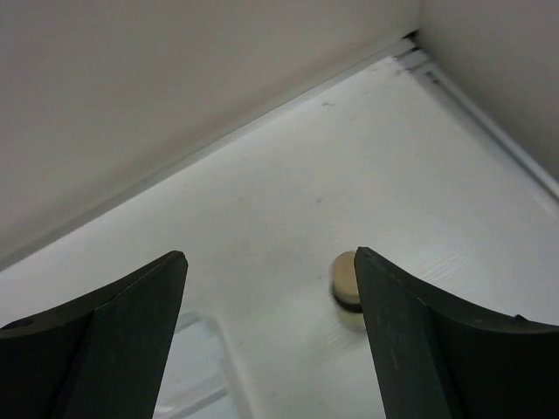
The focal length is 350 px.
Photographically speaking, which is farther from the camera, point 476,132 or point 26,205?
point 26,205

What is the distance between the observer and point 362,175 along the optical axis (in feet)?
1.31

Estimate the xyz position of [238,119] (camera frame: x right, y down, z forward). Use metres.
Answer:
(-0.059, -0.128, 0.471)

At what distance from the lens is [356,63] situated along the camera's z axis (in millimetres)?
470

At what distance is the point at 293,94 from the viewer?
0.47m

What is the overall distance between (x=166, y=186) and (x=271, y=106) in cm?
17.8

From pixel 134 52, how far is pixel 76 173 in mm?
185

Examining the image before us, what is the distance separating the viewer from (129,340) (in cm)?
9.5

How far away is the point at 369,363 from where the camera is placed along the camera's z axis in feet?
1.05

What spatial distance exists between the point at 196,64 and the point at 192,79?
21 millimetres

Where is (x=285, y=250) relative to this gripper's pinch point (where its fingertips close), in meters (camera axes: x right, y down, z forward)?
(0.010, 0.022, 0.235)

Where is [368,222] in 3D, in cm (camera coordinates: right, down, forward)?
(9.5, 1.0, 37.5)

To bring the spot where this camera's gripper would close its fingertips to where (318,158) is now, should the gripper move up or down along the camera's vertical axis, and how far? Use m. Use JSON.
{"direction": "up", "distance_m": 0.086}

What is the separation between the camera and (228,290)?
1.245 feet

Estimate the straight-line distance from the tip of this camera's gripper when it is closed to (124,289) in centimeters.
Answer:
6.5

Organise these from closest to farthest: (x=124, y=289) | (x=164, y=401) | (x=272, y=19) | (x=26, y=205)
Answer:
(x=124, y=289), (x=164, y=401), (x=272, y=19), (x=26, y=205)

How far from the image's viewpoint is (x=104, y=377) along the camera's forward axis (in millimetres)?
81

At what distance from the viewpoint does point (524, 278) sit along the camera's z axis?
1.044 feet

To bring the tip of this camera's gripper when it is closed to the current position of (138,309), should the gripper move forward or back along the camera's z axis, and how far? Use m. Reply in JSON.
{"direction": "back", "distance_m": 0.049}

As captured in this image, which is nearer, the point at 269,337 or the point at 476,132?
the point at 269,337

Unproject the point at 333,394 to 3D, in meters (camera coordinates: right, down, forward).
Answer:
(0.048, 0.168, 0.316)

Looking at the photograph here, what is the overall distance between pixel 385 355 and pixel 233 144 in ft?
1.28

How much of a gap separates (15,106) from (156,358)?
1.122 feet

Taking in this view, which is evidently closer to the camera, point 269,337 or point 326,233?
point 269,337

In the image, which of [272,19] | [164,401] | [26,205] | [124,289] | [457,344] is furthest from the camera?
[26,205]

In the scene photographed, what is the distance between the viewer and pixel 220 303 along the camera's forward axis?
0.38m

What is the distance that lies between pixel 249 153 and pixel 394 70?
0.722 feet
